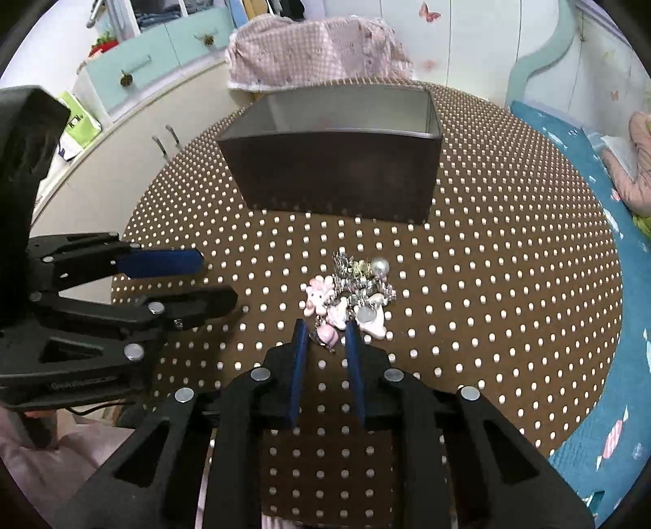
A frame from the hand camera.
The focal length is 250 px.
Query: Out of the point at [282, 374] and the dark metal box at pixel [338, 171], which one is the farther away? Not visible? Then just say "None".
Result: The dark metal box at pixel [338, 171].
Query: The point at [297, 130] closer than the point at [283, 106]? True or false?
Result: True.
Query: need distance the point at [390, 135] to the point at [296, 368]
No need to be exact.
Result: 5 inches.
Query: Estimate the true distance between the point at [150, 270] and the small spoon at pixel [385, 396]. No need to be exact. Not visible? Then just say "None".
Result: None
